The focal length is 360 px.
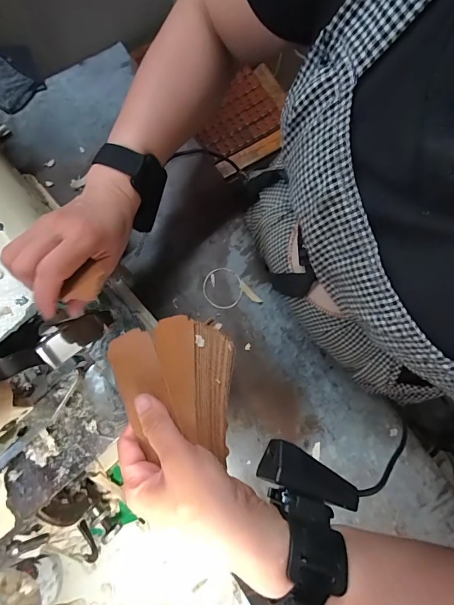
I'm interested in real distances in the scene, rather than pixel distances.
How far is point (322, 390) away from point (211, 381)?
8.45 inches

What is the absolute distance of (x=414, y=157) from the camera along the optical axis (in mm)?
189

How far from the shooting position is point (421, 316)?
200 mm

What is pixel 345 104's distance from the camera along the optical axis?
0.201 meters

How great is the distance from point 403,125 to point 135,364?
0.778ft

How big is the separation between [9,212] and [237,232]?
0.256 meters

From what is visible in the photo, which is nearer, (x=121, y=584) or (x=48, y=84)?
(x=121, y=584)

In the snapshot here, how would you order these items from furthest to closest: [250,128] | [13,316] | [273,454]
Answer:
[250,128] → [13,316] → [273,454]

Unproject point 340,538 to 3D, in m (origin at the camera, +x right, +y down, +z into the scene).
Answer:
(0.072, 0.149, 0.236)

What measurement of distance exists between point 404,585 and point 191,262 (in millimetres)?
358

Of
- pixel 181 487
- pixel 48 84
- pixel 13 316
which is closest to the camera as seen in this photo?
pixel 181 487

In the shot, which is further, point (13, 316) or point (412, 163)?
point (13, 316)

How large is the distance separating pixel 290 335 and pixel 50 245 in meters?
0.289

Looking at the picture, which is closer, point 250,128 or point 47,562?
point 47,562

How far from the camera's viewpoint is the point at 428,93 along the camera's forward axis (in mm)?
179

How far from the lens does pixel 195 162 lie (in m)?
0.481

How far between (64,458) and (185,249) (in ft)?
0.886

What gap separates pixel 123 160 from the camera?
0.316 m

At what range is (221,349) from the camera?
0.916ft

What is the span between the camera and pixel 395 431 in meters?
0.428

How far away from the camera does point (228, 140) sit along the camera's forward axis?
67.7cm

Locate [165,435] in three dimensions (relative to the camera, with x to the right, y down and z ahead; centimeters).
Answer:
(-4.1, 8.8, 24.2)

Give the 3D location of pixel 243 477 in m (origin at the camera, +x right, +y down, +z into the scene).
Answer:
(0.019, 0.199, 0.420)
